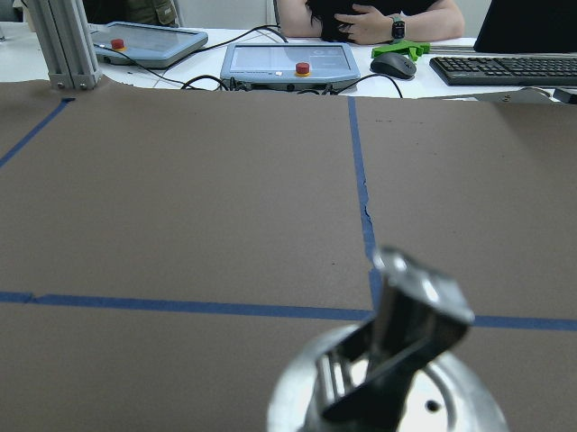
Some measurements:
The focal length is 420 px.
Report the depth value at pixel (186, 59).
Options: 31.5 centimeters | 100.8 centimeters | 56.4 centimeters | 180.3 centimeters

100.8 centimeters

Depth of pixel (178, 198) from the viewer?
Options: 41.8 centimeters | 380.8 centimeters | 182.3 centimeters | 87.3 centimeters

41.8 centimeters

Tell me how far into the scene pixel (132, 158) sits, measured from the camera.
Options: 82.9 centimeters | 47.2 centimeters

47.2 centimeters

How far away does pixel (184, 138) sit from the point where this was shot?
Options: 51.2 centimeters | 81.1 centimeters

51.2 centimeters

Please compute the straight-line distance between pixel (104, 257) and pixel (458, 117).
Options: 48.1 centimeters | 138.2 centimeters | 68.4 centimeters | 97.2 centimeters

48.1 centimeters

